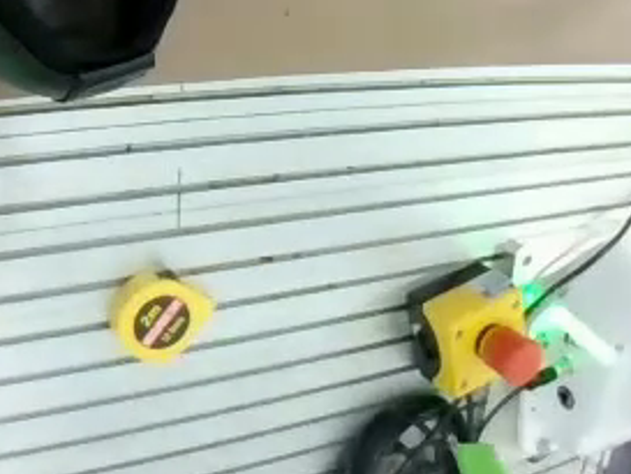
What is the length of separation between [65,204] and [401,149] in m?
0.245

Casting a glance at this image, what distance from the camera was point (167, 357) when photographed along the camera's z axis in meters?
0.548

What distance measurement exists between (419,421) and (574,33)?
354mm

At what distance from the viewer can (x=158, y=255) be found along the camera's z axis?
0.545 metres

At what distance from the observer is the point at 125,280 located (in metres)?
0.539

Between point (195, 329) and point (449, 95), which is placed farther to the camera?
point (449, 95)

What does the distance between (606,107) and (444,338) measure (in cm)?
25.3

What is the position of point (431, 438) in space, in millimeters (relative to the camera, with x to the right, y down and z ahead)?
(101, 169, 698)

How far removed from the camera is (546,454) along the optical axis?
786 millimetres

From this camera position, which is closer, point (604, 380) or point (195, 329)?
point (195, 329)

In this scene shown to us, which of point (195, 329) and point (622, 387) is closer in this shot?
point (195, 329)

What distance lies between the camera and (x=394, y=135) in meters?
0.603

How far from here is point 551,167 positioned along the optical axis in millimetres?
691

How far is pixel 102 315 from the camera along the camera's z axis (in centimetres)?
54.0

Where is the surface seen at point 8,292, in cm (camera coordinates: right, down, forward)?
(-19.2, 3.5, 50.1)

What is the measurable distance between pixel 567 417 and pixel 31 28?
0.617 metres

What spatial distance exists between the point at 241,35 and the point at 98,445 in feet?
1.089

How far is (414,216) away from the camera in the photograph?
63.8cm

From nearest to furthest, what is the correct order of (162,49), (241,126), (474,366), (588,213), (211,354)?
(162,49) → (241,126) → (211,354) → (474,366) → (588,213)

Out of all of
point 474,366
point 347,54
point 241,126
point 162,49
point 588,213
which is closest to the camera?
point 162,49

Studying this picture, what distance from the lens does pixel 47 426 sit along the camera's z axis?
1.789ft

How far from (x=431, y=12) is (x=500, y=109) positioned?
0.239 m

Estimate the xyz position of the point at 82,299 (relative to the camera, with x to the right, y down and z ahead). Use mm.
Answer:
(-150, 40, 528)
